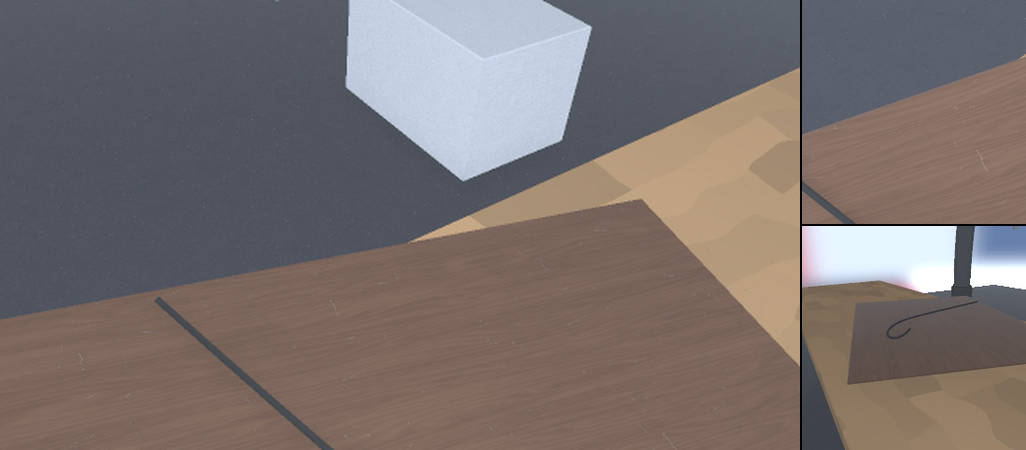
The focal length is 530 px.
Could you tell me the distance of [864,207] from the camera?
373mm

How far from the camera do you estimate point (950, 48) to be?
3.825 ft

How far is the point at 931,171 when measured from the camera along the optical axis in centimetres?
36.4

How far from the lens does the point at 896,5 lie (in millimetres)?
1133
